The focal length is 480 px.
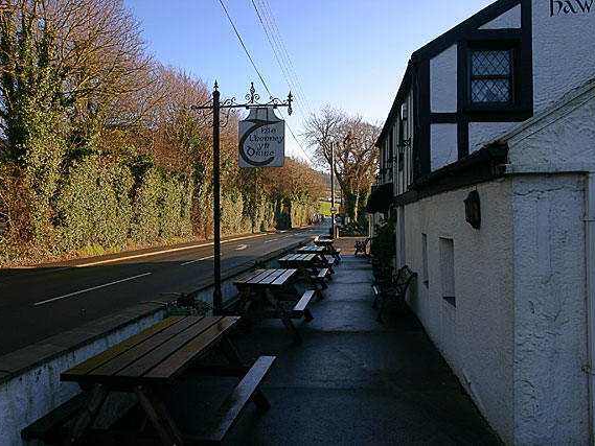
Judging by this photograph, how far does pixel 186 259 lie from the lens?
2005 centimetres

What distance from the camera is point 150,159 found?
25125 mm

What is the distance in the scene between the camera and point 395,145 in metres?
12.5

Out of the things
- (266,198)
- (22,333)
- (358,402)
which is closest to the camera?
(358,402)

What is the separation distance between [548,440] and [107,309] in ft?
24.6

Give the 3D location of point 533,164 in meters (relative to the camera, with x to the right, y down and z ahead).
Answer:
(1.73, -0.43, 3.56)

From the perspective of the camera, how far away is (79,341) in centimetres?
383

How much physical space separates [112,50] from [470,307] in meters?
21.4

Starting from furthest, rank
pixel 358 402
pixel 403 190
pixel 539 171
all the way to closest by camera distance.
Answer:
1. pixel 403 190
2. pixel 358 402
3. pixel 539 171

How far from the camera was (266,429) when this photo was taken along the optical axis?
4.12m

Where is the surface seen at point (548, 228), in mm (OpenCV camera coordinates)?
(1850, 38, 3590)

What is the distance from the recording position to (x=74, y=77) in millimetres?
20446

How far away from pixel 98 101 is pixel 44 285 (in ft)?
38.3

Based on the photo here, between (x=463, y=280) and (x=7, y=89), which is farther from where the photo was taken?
(x=7, y=89)

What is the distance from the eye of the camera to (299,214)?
7352 cm

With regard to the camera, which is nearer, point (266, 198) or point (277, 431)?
point (277, 431)

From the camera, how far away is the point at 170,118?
34.5 metres

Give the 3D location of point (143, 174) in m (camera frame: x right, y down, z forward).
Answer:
(-8.04, -2.52, 25.01)

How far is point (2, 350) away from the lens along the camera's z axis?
19.8 feet

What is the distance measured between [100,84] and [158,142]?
427 inches

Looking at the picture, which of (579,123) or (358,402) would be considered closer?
(579,123)

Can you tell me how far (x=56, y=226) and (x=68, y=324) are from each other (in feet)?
41.3

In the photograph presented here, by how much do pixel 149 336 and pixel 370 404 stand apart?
2216 millimetres
